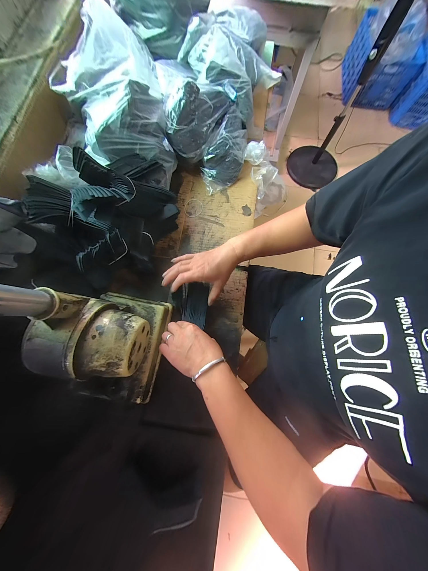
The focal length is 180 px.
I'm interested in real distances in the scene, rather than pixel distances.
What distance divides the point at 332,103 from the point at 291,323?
2.319 meters

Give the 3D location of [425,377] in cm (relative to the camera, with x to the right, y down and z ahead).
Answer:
(18.5, 8.1, 16.0)

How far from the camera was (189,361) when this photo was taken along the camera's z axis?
301 millimetres

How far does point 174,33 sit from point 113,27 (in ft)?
0.965

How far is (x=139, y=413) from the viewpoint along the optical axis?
1.382 ft

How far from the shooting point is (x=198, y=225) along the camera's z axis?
52.1cm

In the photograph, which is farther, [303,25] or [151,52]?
[303,25]

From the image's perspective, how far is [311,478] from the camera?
222mm

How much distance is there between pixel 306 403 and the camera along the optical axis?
351 millimetres

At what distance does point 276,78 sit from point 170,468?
1.051 meters

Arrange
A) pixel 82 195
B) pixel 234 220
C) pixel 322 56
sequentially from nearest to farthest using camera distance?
pixel 82 195, pixel 234 220, pixel 322 56

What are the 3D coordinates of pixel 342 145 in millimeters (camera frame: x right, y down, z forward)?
(1023, -1111, 1459)

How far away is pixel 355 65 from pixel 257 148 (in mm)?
2062

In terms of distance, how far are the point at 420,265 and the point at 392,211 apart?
2.42 inches

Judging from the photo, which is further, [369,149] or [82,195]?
[369,149]

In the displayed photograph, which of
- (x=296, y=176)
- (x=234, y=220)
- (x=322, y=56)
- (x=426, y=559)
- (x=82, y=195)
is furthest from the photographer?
(x=322, y=56)

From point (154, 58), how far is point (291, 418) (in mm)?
1077

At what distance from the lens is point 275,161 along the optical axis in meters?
1.346

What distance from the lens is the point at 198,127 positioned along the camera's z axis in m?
0.461

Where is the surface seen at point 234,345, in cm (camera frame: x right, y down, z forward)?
(5.1, 14.7, 44.8)

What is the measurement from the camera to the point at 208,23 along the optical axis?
0.562 metres

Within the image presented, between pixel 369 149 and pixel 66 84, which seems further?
pixel 369 149

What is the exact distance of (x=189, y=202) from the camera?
0.539m
